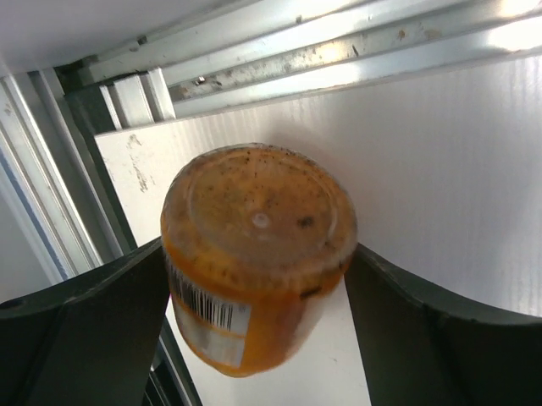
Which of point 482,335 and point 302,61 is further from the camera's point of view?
point 302,61

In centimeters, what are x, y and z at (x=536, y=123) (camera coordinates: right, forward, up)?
(8.4, 10.3, 2.6)

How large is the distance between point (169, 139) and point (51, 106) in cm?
11.5

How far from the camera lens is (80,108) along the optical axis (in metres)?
0.22

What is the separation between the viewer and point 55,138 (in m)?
0.23

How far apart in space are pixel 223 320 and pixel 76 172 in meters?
0.20

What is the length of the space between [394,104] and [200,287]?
0.300 ft

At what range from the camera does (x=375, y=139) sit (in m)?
0.13

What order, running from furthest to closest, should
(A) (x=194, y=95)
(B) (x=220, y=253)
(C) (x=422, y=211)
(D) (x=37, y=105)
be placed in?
(D) (x=37, y=105), (A) (x=194, y=95), (C) (x=422, y=211), (B) (x=220, y=253)

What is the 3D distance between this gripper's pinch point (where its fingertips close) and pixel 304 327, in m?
0.04

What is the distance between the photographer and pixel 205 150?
0.17m

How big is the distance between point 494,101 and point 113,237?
0.26 m

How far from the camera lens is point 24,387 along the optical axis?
60 millimetres

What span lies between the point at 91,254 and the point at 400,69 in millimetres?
250

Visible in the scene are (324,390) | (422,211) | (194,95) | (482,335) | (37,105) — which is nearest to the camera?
(482,335)

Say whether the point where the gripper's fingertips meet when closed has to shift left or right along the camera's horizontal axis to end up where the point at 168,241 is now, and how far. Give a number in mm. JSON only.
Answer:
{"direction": "left", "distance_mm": 27}

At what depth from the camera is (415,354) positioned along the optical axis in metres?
0.08

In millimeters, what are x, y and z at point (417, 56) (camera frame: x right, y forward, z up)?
(55, 123, 56)

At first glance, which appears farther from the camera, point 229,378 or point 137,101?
point 229,378

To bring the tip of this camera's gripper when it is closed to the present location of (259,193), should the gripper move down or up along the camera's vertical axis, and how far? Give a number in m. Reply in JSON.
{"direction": "up", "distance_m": 0.022}

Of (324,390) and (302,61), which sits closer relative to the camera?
(302,61)

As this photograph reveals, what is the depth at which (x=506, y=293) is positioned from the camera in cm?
12.8

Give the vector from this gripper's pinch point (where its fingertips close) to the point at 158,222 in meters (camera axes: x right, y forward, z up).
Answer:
(-0.063, 0.056, 0.007)

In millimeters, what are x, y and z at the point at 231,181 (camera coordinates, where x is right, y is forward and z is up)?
(-13, 115, 9)

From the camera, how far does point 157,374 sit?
306 mm

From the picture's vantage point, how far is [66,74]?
227 mm

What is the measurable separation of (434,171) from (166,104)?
142mm
